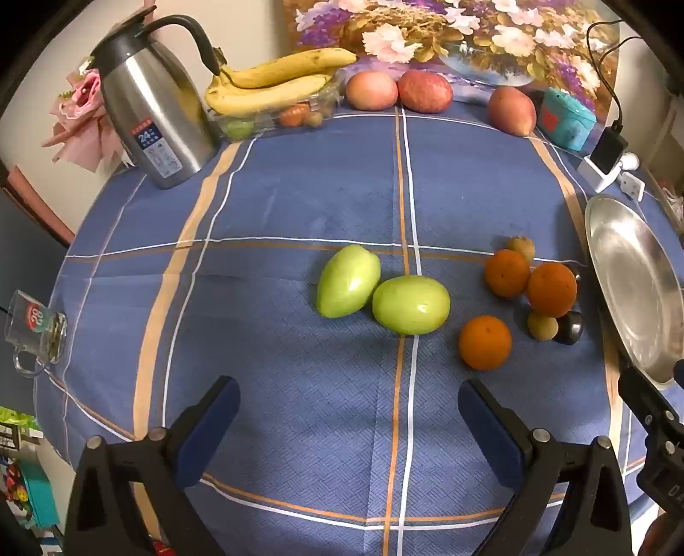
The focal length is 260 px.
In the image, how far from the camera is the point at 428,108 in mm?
280

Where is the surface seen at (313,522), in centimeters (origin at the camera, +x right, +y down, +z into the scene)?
(-2.2, 15.4, 13.3)

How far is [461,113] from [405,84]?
9.6cm

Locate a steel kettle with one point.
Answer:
(149,107)

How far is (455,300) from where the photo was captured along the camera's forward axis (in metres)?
0.187

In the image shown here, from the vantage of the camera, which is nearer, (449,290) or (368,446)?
(368,446)

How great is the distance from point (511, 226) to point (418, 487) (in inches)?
9.16

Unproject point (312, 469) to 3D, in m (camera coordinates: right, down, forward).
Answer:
(-0.023, 0.114, 0.151)

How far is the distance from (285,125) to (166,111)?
0.552ft

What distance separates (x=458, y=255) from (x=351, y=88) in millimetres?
278

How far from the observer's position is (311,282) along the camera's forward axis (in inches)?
8.09

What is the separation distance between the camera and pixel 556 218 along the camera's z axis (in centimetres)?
20.4

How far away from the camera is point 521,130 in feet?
0.808

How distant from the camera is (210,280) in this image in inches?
8.56

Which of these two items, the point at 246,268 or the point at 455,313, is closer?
the point at 455,313

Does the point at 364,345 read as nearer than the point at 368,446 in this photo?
No

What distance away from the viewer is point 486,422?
0.074m

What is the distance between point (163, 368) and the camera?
18.9cm
